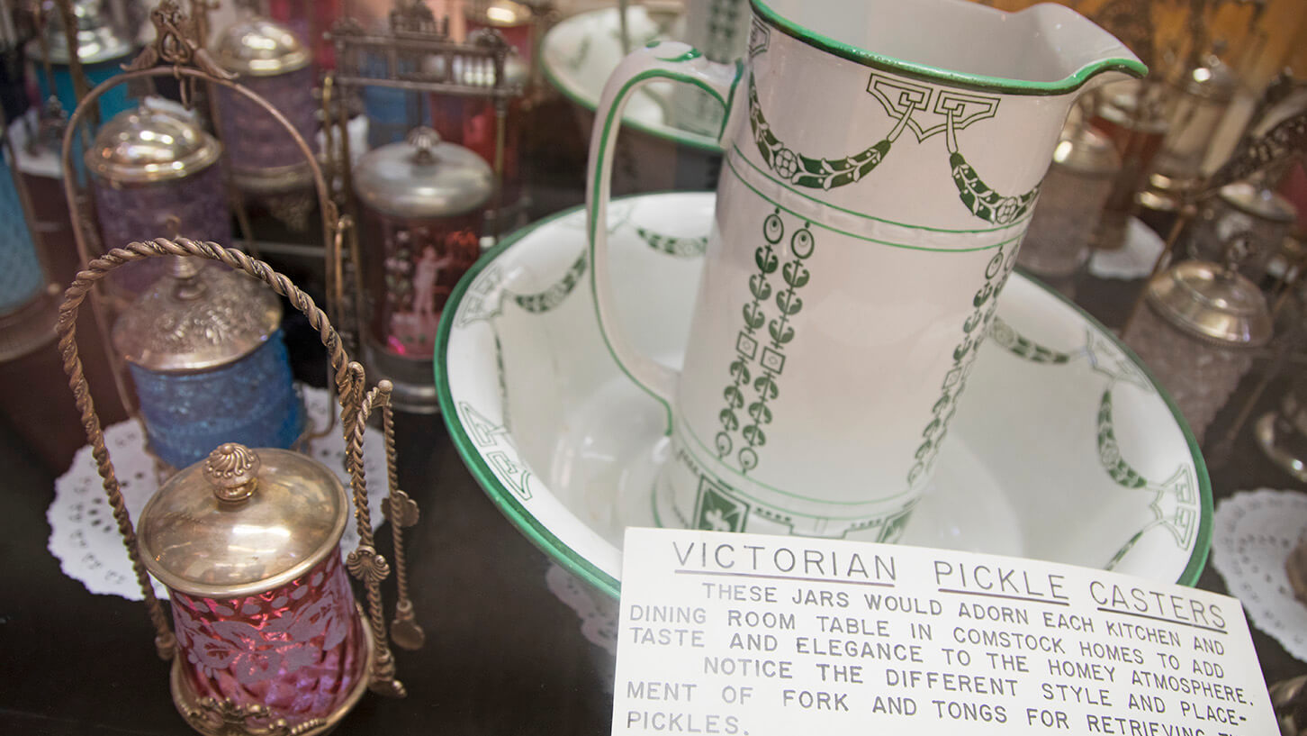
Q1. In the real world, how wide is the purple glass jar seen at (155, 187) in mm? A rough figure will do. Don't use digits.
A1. Seventy-three millimetres

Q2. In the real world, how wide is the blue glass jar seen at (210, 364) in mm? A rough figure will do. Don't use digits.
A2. Ninety-six millimetres

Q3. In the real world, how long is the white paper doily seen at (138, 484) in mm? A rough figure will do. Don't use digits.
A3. One hundred seventy-eight millimetres

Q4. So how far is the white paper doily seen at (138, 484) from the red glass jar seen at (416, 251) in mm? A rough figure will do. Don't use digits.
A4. One hundred ninety-five millimetres

